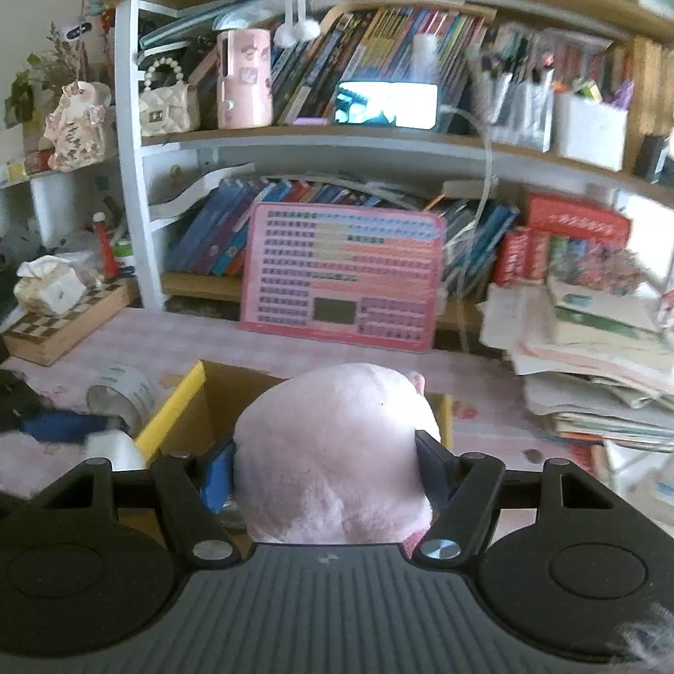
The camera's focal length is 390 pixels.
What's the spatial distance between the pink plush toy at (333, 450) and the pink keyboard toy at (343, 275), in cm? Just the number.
51.3
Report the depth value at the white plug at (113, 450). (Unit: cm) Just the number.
15.7
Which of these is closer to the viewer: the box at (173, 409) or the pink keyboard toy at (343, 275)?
box
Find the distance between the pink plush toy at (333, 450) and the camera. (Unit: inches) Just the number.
4.3
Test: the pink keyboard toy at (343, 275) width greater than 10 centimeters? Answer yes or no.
Yes
